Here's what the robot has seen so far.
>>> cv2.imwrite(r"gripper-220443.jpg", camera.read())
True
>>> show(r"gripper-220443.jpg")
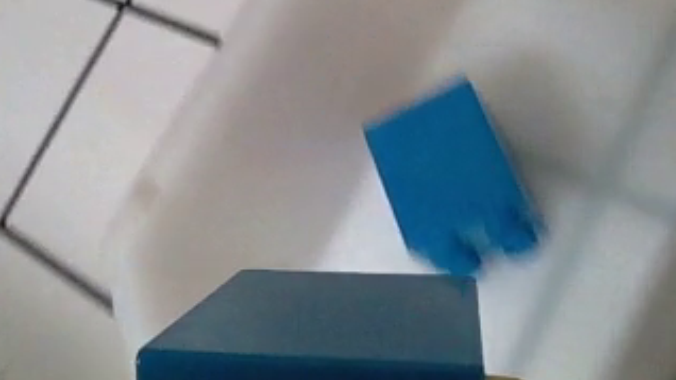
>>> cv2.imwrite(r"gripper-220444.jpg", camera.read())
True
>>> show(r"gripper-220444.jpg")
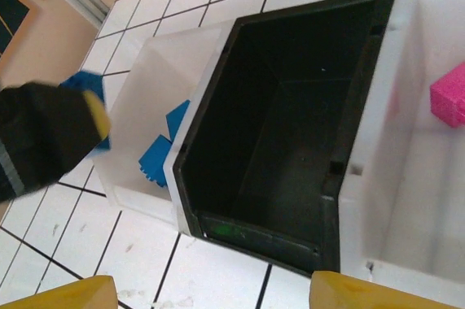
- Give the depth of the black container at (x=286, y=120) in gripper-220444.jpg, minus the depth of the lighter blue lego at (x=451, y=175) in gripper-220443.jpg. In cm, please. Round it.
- 7 cm.
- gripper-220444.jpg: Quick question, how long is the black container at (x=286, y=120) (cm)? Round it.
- ~18 cm.
